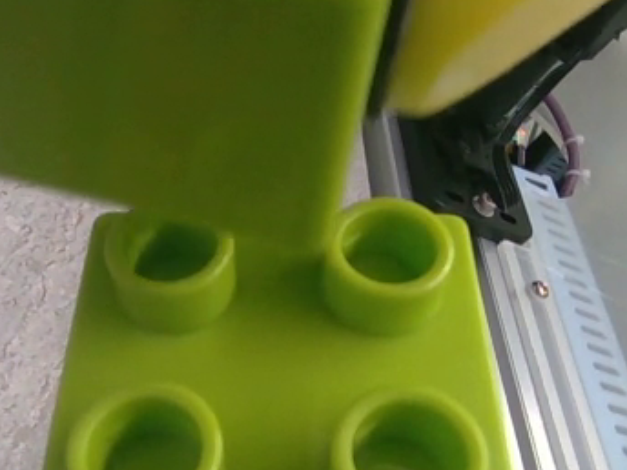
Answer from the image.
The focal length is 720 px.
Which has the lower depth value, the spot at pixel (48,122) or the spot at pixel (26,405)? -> The spot at pixel (48,122) is closer to the camera.
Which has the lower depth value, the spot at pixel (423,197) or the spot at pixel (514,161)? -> The spot at pixel (423,197) is closer to the camera.
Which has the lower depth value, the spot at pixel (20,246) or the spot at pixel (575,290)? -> The spot at pixel (20,246) is closer to the camera.
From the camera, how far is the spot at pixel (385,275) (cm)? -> The depth is 6.3 centimetres.
